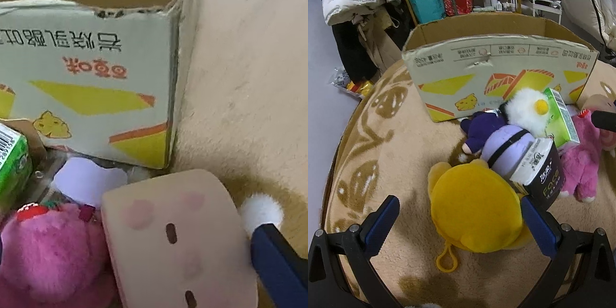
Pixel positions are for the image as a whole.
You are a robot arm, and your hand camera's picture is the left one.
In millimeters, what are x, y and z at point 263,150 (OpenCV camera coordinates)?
(70, -1, 193)

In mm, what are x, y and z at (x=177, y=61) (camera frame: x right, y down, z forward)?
(9, -34, 112)

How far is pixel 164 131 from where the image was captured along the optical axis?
15.1 centimetres

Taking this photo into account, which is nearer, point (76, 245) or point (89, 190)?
point (76, 245)

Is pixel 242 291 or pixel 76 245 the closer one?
pixel 242 291

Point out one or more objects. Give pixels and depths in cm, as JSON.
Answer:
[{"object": "pale pink cube plush", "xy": [173, 259], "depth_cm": 11.0}, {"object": "magenta plush bear", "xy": [36, 280], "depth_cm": 12.2}, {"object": "open cardboard box", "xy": [36, 64], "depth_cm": 12.1}]

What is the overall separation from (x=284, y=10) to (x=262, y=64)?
0.295 feet

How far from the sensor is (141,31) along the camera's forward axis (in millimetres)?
97

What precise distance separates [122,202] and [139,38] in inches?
2.44

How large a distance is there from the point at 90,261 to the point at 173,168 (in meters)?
0.078

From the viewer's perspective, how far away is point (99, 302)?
13.5 cm

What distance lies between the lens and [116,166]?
0.622 feet

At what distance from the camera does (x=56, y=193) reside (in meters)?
0.183

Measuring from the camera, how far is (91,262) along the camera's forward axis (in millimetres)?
134

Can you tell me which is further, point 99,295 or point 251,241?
point 99,295

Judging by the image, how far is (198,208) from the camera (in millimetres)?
120

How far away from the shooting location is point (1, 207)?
15.1 cm

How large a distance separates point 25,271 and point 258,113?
171 mm
